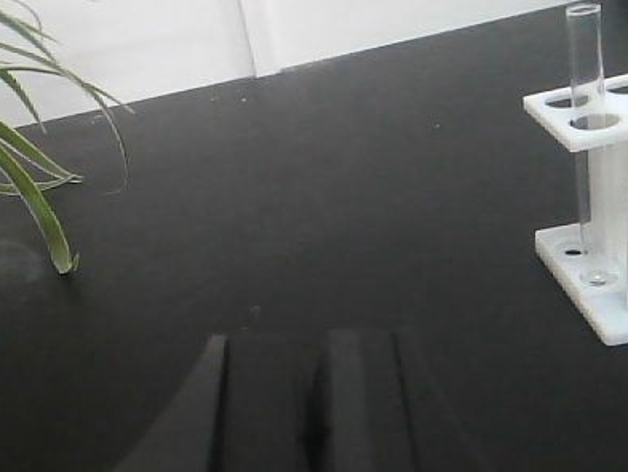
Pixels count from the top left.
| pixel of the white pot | not found |
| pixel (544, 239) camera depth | 465 mm |
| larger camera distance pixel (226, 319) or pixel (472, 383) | pixel (226, 319) |
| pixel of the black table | (293, 196) |
